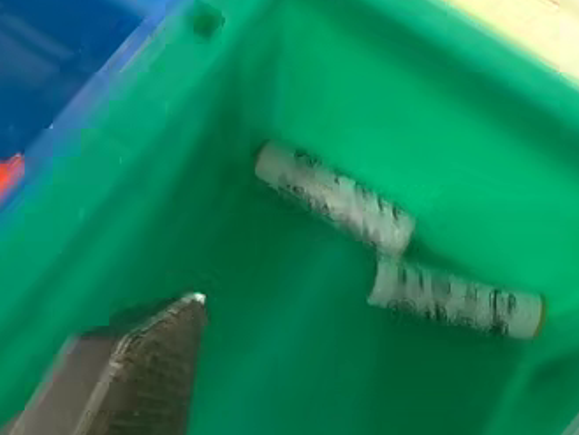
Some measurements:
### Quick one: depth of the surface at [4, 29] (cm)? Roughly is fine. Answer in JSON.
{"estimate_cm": 21}

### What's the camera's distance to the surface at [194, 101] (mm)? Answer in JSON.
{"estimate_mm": 138}

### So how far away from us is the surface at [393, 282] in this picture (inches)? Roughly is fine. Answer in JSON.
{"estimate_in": 8}

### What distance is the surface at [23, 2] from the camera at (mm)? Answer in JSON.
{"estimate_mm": 213}

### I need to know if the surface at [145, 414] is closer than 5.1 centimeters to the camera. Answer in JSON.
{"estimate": false}

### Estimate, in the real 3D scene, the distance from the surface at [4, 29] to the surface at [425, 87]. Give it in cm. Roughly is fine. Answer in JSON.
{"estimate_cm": 13}

